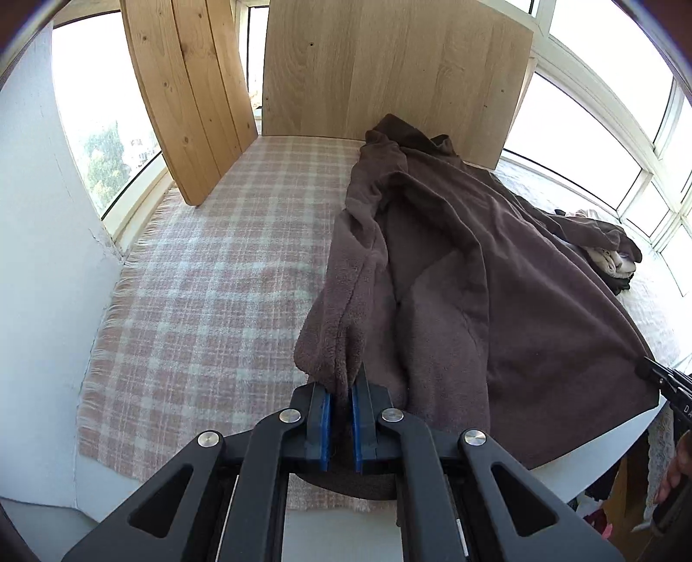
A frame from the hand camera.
Relative to the camera, pixel (177, 161) sits at a depth of 26 centimetres.
Relative to the camera, pixel (545, 159) sits at a depth of 61 centimetres.
Relative to the camera, pixel (196, 138) sits at a depth of 29 centimetres.
Relative to the camera, pixel (407, 224) sits at a depth of 27 centimetres.
Relative to the camera, pixel (126, 317) sits at a depth of 22 centimetres.
